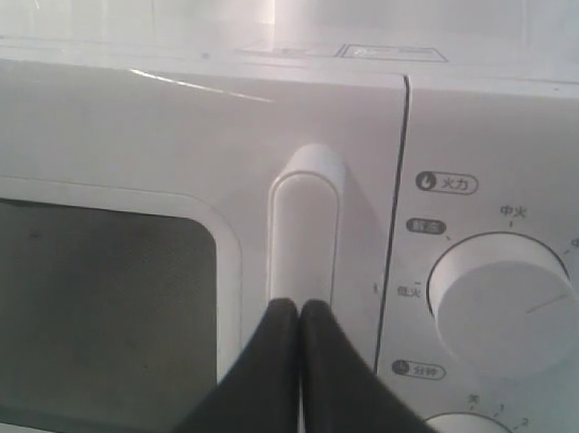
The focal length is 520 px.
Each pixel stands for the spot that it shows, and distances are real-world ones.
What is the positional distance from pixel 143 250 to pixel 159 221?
16 mm

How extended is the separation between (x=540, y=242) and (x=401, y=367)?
6.7 cm

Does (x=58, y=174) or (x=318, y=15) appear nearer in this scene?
(x=58, y=174)

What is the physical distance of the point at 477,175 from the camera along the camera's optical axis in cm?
15.8

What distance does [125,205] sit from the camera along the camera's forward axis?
0.591 ft

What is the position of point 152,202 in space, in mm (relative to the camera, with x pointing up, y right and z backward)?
(5, -46, -178)

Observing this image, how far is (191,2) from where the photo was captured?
569 mm

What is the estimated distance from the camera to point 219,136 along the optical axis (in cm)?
16.4

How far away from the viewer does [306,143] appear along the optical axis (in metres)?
0.161

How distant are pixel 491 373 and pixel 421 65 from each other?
115 millimetres

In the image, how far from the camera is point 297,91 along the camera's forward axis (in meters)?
0.156

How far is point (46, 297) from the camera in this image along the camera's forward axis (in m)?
0.207

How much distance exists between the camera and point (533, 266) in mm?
156

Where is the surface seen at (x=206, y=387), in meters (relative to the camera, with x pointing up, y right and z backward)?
(-0.070, -0.034, -0.217)

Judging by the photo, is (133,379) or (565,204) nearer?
(565,204)

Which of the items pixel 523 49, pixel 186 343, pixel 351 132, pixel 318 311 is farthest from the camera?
pixel 523 49

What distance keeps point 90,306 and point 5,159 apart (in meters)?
0.064

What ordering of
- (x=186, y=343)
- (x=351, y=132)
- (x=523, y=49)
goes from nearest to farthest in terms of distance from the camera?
(x=351, y=132), (x=186, y=343), (x=523, y=49)

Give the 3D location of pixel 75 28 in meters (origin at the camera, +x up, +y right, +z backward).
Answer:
(0.217, -0.245, -0.602)

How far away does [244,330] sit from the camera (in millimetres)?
194

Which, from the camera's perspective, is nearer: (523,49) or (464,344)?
(464,344)

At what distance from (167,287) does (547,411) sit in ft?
0.485

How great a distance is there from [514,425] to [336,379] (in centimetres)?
15.1
